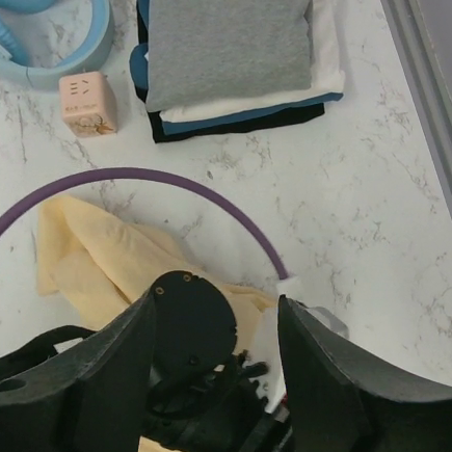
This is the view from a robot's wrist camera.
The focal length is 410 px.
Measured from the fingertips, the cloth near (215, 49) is 369 millimeters away.
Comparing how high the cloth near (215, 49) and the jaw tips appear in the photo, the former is higher.
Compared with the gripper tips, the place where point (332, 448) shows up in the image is lower.
